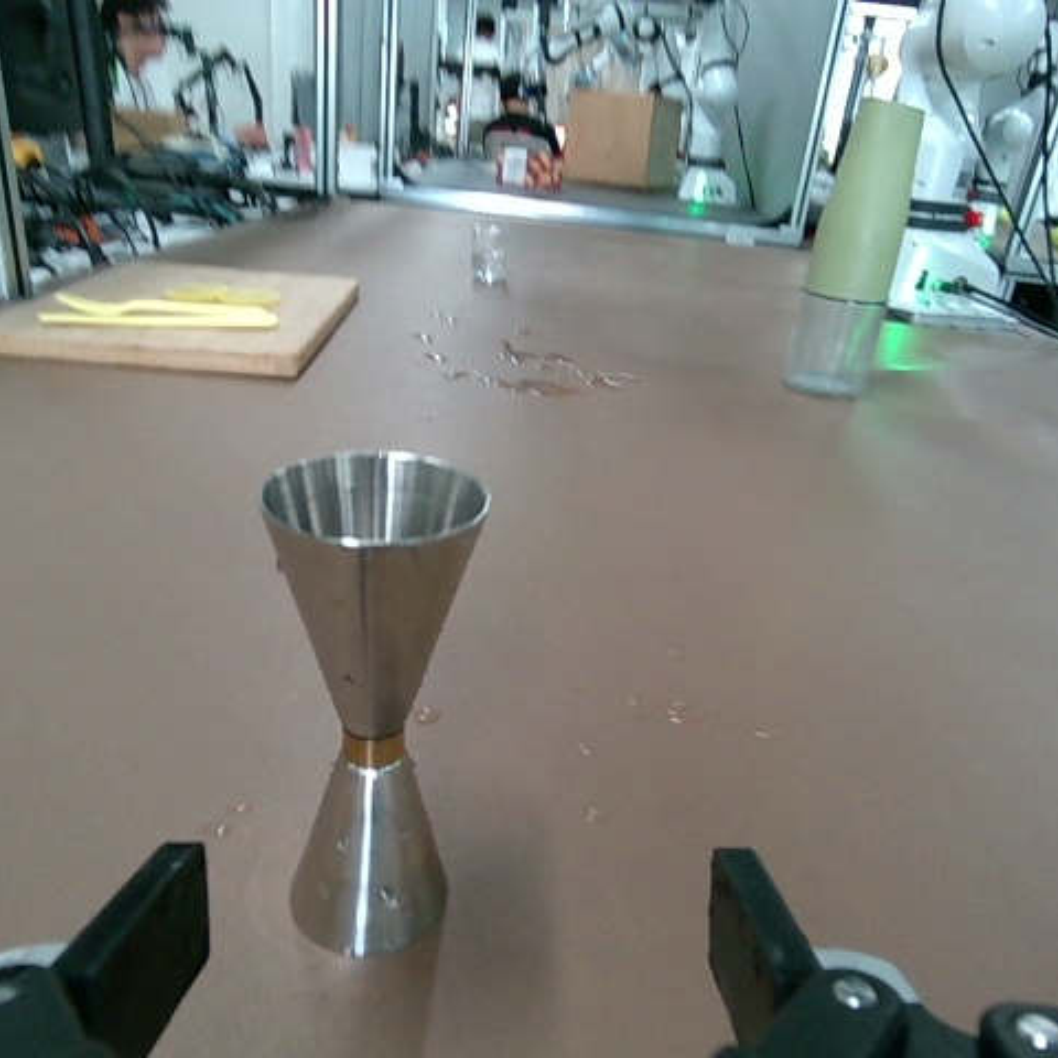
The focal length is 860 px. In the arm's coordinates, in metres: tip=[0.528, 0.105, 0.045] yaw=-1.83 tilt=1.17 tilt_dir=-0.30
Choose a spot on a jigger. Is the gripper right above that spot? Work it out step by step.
Jigger: pixel (373, 686)
Spot straight below the gripper: (451, 1044)
Gap right in the picture ≈ -0.022 m
Gap up in the picture ≈ 0.032 m
Picture right, in the arm's axes = (cos(yaw), sin(yaw)) = (cos(-1.83), sin(-1.83)) = (-0.256, -0.967)
Picture up, in the arm's axes = (-sin(yaw), cos(yaw)) = (0.967, -0.256)
Move = gap right × picture right + gap up × picture up = -0.022 × (-0.256, -0.967) + 0.032 × (0.967, -0.256) = (0.037, 0.013) m
Goal = tip + move = (0.528, 0.105) + (0.037, 0.013) = (0.565, 0.118) m
Distance to move = √(0.037² + 0.013²) = 0.039 m
Lined up (within 0.02 m)? 0.039 ≥ 0.02, so no
